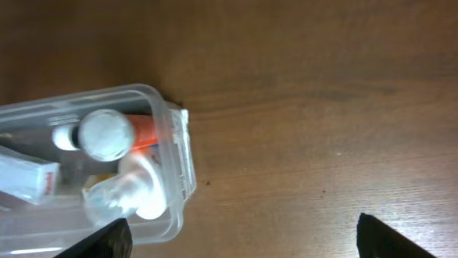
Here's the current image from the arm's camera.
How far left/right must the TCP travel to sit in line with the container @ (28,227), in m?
It's 0.279 meters to the left.
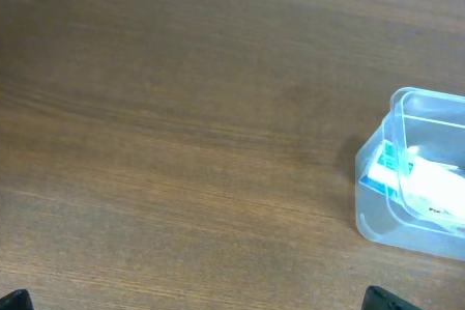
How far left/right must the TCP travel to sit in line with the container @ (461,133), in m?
It's 0.270 meters to the right.
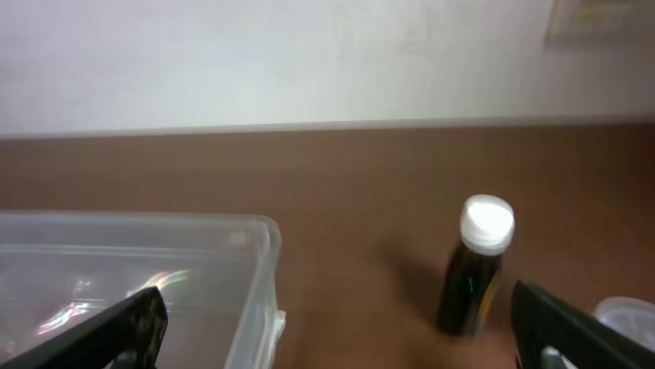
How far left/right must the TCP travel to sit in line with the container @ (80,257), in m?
It's 0.205 meters to the left.
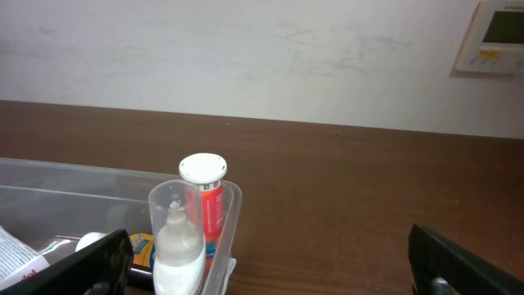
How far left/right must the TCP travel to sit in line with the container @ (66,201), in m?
It's 0.202 meters to the left.
